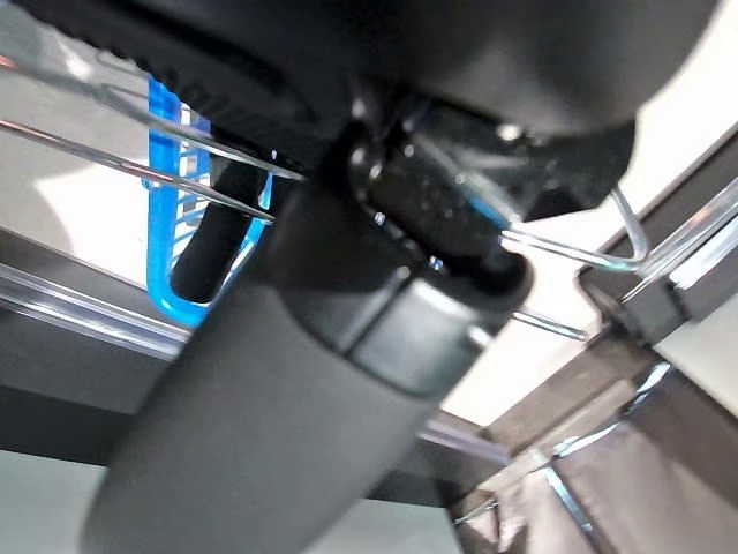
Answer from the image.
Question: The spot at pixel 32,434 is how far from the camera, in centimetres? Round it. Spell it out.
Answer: Fifty-two centimetres

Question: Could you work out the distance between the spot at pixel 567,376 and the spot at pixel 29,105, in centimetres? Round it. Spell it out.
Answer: One hundred thirty-seven centimetres

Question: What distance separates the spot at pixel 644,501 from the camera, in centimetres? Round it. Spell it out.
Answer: One hundred one centimetres

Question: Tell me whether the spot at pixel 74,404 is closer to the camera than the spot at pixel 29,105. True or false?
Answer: False

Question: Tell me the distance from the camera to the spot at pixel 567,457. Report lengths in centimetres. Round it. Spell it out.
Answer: One hundred seventeen centimetres

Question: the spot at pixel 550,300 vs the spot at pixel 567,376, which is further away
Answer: The spot at pixel 567,376

